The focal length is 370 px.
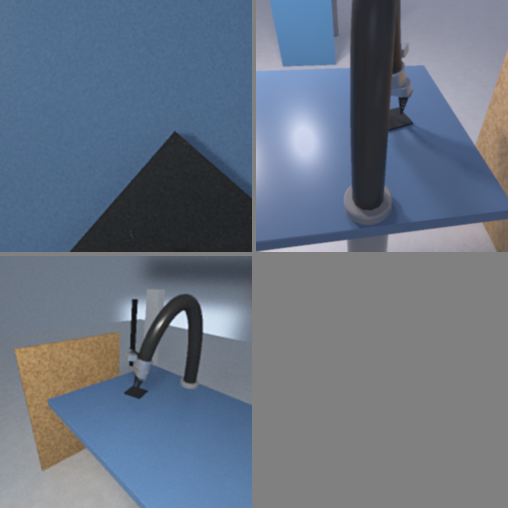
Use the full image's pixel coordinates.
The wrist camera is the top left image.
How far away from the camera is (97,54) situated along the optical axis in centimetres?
17.4

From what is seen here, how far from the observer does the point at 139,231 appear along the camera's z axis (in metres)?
0.157

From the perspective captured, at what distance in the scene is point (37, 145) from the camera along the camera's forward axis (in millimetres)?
169

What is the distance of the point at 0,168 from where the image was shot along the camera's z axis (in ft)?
0.551

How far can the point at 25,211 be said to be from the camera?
165mm

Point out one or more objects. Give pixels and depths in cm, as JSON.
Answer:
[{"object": "tile", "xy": [184, 243], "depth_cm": 15.6}]

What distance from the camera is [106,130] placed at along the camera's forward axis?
16.9 centimetres

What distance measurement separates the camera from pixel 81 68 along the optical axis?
0.173 meters

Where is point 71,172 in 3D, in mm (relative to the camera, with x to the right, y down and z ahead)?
(-24, 21, 167)

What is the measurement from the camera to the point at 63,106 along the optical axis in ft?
0.560
